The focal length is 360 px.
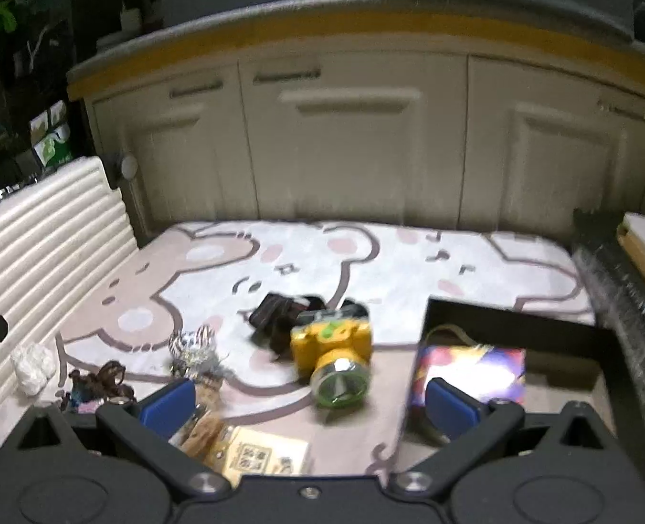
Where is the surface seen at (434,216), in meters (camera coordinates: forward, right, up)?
(0.561, 0.183, 0.077)

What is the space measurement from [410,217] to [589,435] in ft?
1.75

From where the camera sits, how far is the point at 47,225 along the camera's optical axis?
1.340ft

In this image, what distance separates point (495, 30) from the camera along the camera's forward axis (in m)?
0.36

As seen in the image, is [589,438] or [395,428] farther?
[395,428]

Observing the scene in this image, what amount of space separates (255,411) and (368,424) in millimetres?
99

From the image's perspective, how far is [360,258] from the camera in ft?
1.62

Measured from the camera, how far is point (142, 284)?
19.42 inches

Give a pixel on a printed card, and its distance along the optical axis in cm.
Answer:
[258, 454], 22.6 cm

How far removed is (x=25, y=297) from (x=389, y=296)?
19.92 inches

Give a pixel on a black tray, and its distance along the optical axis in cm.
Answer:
(514, 324), 28.8 cm

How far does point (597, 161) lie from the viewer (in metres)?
0.43

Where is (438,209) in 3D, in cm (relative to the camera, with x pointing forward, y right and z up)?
(55.4, 18.9, 8.8)

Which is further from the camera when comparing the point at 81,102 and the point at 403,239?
the point at 81,102

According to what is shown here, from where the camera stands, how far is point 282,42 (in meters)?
0.45

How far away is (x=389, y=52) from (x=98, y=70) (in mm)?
529

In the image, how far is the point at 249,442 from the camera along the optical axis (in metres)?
0.23

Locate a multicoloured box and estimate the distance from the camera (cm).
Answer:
(472, 372), 25.5 cm

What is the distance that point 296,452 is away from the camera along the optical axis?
0.23 meters

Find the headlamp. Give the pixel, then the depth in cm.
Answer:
(334, 349), 29.5 cm
